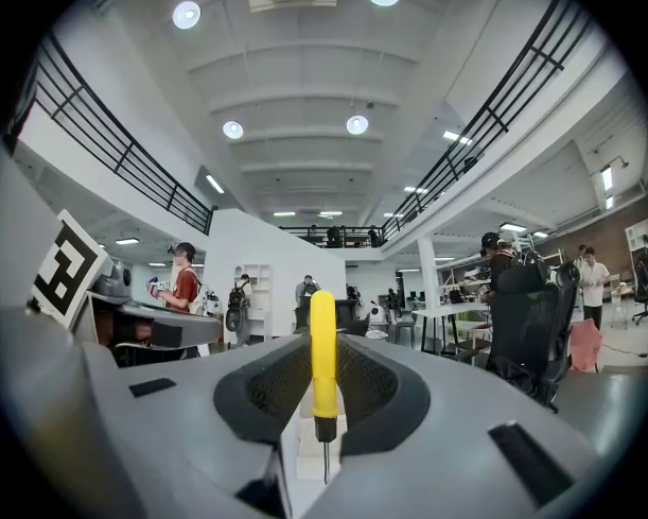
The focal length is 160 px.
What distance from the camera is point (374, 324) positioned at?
331.6 cm

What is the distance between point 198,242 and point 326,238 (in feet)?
13.309

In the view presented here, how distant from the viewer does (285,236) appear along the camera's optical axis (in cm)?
406.9

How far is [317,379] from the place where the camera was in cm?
9.5

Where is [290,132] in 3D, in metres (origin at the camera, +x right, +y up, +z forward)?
(-1.030, 3.806, 4.001)

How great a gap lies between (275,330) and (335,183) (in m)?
5.577

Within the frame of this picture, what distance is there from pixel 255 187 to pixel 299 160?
2.199 meters

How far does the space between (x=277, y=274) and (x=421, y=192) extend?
4.059 meters

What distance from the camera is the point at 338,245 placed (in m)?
5.687

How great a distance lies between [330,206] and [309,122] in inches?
149.54

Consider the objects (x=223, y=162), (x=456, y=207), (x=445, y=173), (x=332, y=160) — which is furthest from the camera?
(x=332, y=160)

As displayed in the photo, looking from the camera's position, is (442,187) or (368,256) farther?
(368,256)

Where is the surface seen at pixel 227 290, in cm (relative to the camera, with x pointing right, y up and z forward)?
(-241.9, -77.3, 364.7)

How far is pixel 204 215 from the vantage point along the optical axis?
4038 mm

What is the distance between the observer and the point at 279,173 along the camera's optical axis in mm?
5404

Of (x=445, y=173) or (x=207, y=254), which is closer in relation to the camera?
(x=445, y=173)

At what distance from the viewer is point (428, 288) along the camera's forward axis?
3.031 m

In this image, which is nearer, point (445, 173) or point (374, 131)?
point (445, 173)

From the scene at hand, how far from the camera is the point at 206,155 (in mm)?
3480

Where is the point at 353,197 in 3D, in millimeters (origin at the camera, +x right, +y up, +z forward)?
(1328, 2768, 6854)

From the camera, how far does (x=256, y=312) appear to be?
3478mm

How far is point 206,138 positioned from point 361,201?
6321 mm

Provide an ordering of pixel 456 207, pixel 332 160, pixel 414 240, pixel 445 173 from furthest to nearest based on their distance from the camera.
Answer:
pixel 332 160 > pixel 414 240 > pixel 445 173 > pixel 456 207
